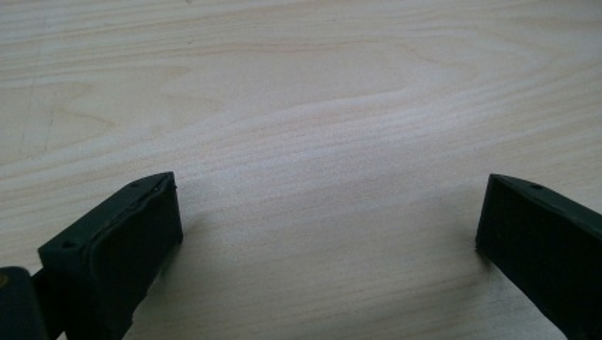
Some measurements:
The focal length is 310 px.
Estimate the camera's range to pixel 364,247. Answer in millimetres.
Approx. 95 millimetres.
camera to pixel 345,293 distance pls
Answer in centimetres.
Approx. 8.9 centimetres.
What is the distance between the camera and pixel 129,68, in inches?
Approx. 5.1 inches.
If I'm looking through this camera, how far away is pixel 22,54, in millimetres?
Approx. 133 millimetres.
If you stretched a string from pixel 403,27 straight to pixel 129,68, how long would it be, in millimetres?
Approx. 121 millimetres.
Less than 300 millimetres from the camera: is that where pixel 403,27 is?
Yes.
